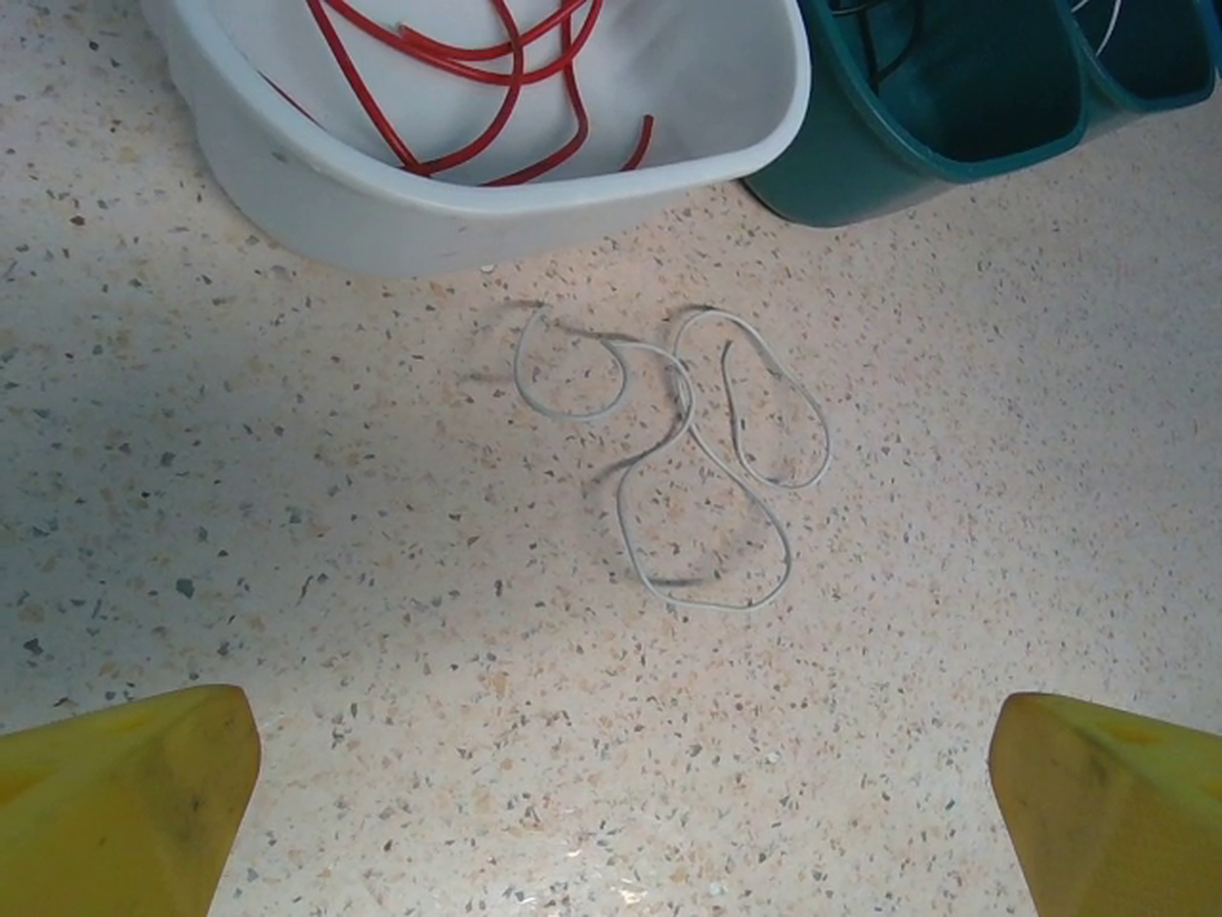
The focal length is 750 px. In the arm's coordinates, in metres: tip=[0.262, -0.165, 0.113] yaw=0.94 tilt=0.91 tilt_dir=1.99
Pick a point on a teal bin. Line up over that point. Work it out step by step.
Teal bin: pixel (936, 94)
Where the gripper would land: (394, 700)
Offset right in the image ~ 0.219 m
Offset up in the image ~ 0.261 m
Image right, in the arm's axes = (cos(yaw), sin(yaw)) = (cos(0.94), sin(0.94)) = (0.590, 0.808)
Image up, in the arm's axes = (-sin(yaw), cos(yaw)) = (-0.808, 0.590)
Move = offset right * image right + offset up * image up = 0.219 * (0.590, 0.808) + 0.261 * (-0.808, 0.590) = (-0.082, 0.331) m
Target = tip + move = (0.262, -0.165) + (-0.082, 0.331) = (0.180, 0.166) m
Distance to move = sqrt((-0.082)**2 + 0.331**2) = 0.341 m
Already lined up (within 0.02 m)? 0.341 >= 0.02, so no
